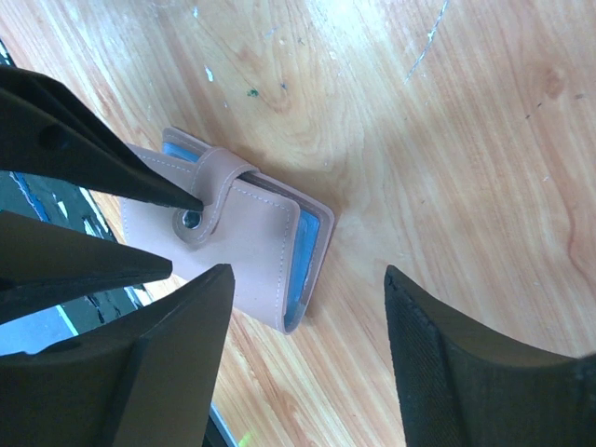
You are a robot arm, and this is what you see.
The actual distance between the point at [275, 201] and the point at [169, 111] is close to 8.4 centimetres.
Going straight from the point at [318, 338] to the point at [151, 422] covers 14.2 centimetres.
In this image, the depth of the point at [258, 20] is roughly 16.6 centimetres.
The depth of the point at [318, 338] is 21.5 centimetres.
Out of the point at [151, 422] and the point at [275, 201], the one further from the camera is the point at [275, 201].
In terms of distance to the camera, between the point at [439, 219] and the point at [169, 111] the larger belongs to the point at [169, 111].
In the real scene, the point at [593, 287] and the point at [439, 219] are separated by 5.9 centimetres, point to point.
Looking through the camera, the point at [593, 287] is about 13.7 centimetres away.
